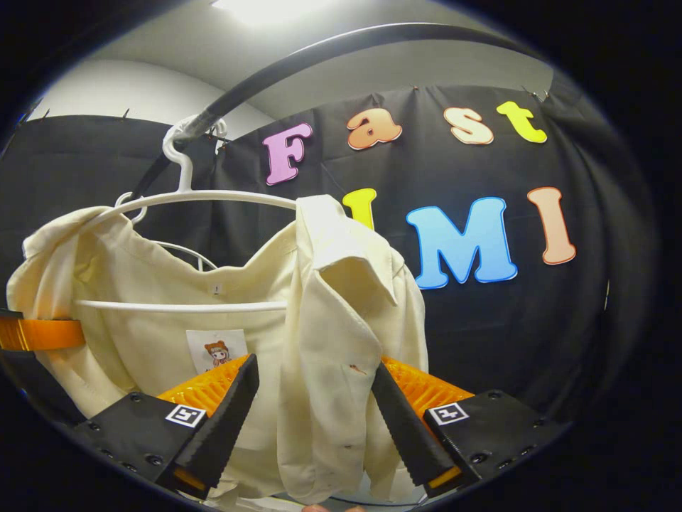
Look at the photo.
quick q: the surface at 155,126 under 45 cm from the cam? No.
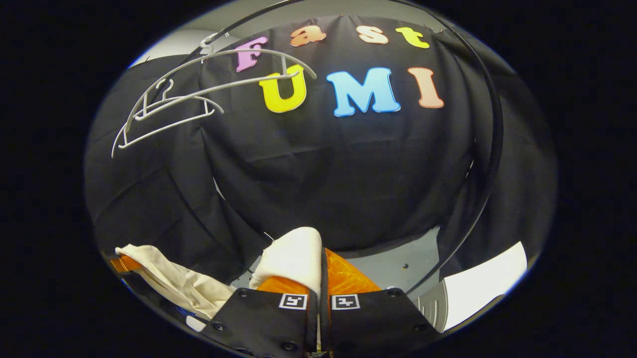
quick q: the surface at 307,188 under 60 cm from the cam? No.
